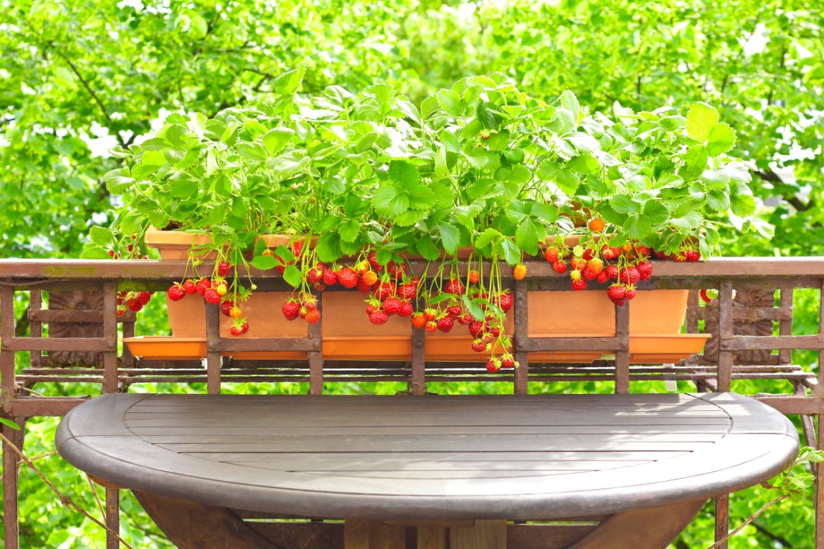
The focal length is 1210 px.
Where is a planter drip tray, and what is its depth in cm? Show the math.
Pixel: (404, 350)
Endpoints: (123, 342), (700, 350)
Apparent span = sqrt((700 - 123)^2 + (350 - 342)^2) = 577 px
Actual span ≈ 95.8 cm
Depth = focal length * actual span / apparent span = 1210 * 95.8 / 577 = 200.9 cm
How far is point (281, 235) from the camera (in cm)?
193.6
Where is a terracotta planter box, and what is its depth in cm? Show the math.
Pixel: (438, 346)
Endpoints: (170, 305), (702, 337)
Apparent span = sqrt((702 - 170)^2 + (337 - 305)^2) = 533 px
Actual span ≈ 88.2 cm
Depth = focal length * actual span / apparent span = 1210 * 88.2 / 533 = 200.2 cm
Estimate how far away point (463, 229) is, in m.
1.882
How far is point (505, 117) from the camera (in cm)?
183.7
